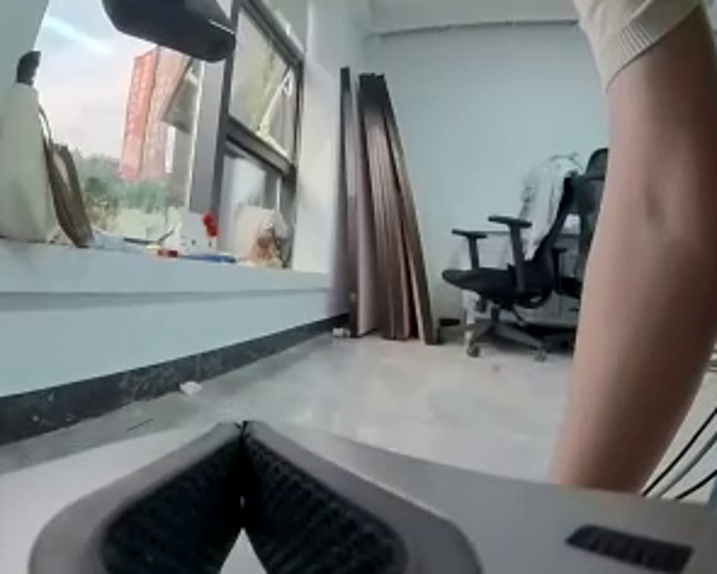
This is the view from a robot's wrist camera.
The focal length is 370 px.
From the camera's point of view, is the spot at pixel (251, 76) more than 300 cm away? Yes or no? No.
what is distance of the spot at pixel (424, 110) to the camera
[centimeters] 333 cm.
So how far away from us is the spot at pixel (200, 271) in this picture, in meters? 1.03 m.
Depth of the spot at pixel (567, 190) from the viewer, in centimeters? 221 cm.
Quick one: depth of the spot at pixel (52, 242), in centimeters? 52 cm.
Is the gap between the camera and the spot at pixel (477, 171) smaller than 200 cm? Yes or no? No.
